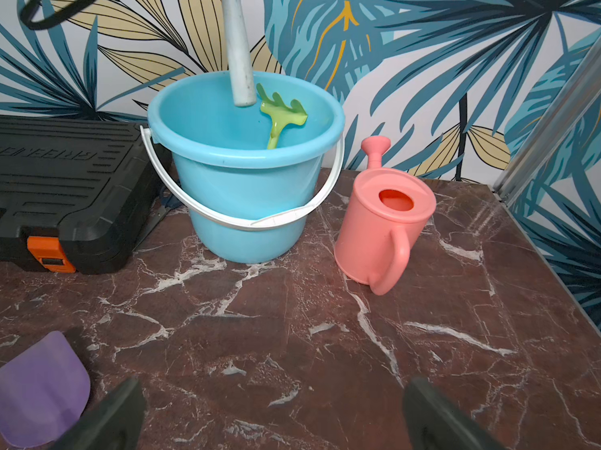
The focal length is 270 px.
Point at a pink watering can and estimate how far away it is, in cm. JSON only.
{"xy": [374, 233], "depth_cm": 31.7}
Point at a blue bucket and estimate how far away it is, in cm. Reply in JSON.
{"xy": [240, 200], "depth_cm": 28.7}
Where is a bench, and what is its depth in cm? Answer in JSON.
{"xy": [311, 333], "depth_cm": 32.5}
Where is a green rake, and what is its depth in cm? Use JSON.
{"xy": [282, 114], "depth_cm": 38.0}
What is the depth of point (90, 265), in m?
0.335
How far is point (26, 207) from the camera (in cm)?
32.7
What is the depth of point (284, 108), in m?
0.377
